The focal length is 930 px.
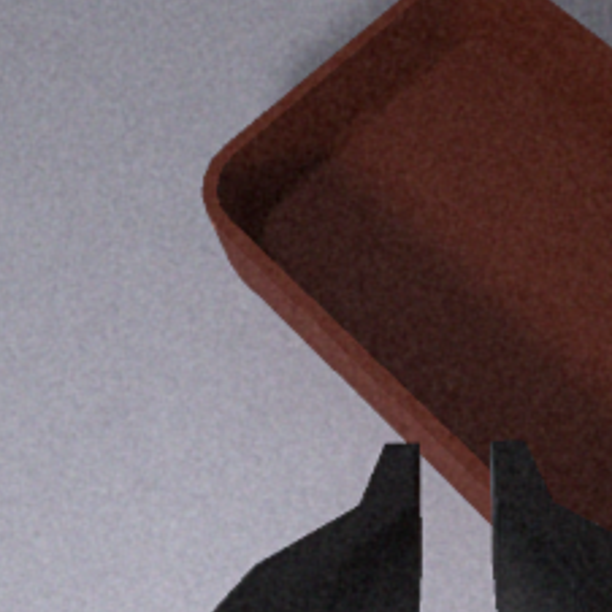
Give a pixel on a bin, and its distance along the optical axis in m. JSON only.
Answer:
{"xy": [572, 282], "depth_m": 0.352}

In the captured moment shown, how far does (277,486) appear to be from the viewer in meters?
0.345

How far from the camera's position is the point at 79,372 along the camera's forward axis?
363 millimetres

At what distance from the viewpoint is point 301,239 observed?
0.367m

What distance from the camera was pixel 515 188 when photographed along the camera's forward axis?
0.366 meters
